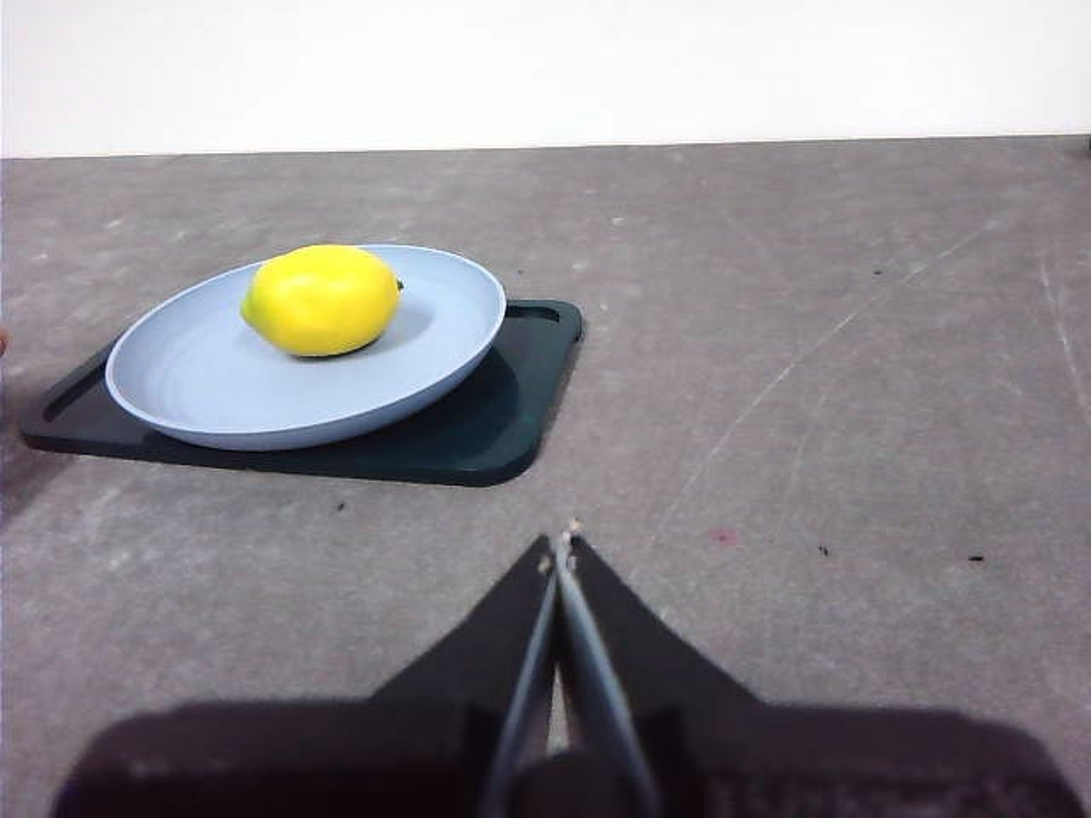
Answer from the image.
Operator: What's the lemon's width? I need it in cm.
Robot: It measures about 7.7 cm.
